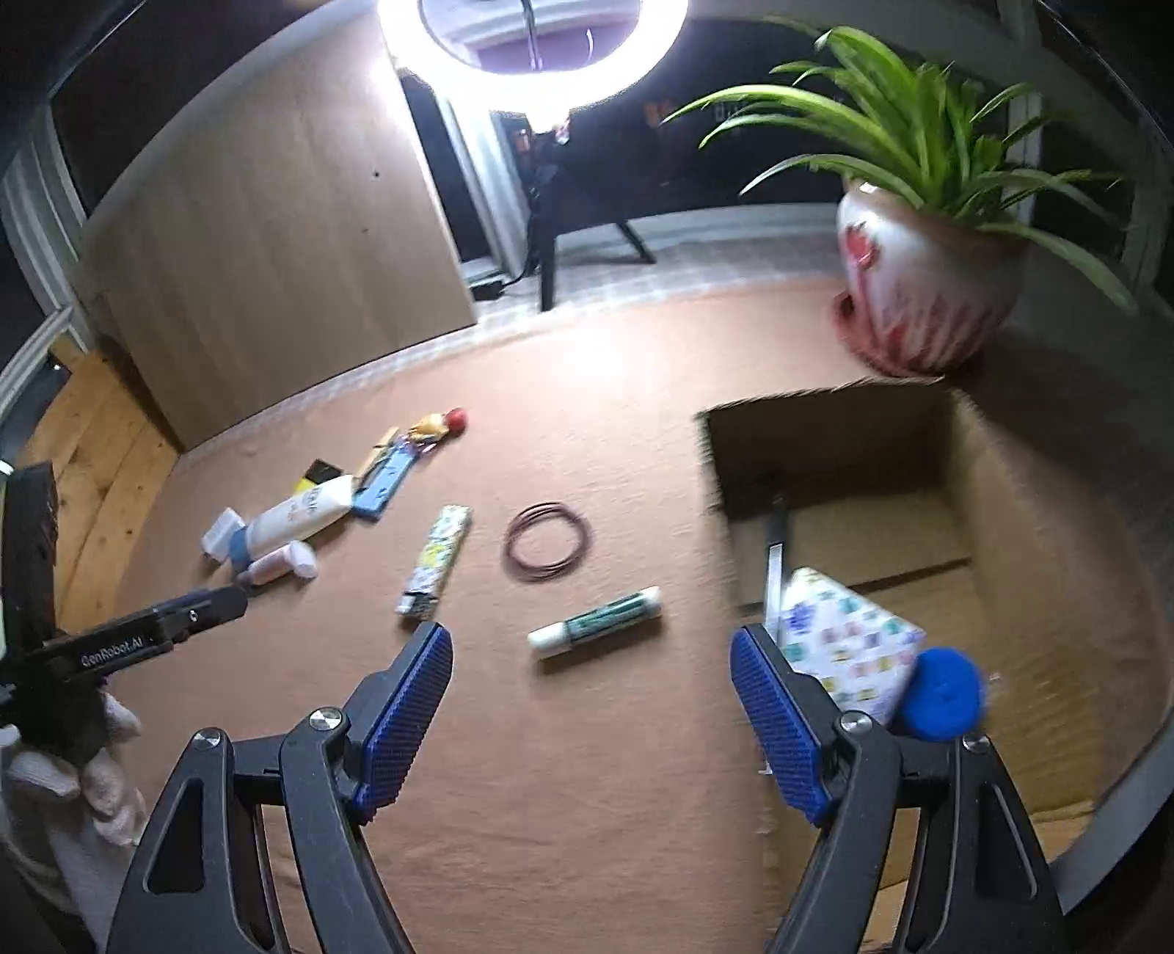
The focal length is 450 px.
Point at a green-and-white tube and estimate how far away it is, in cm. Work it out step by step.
Location: (598, 618)
Endpoints: (530, 649), (660, 599)
Size in the image = √((660 − 530)² + (649 − 599)²) = 139 px
Real size ≈ 7.2 cm
Distance = focal length × real size ÷ size in the image = 450 × 7.2 ÷ 139 = 23.3 cm
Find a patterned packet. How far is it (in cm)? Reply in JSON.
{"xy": [842, 645], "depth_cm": 17.2}
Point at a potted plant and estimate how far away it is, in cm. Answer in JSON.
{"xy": [924, 292], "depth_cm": 21.5}
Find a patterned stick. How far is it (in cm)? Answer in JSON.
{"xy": [436, 556], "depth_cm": 27.8}
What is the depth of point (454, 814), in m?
0.192
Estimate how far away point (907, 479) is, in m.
0.236
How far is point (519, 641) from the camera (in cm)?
24.5
